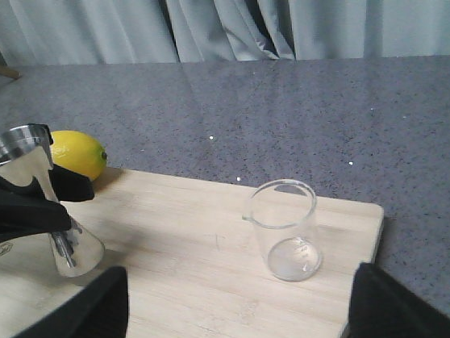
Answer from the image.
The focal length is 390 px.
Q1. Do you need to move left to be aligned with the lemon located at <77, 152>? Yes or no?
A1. Yes

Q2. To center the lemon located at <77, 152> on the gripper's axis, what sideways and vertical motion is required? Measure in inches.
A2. Left by 6.6 in, then down by 1.6 in

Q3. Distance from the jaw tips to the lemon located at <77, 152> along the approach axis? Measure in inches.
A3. About 11.7 in

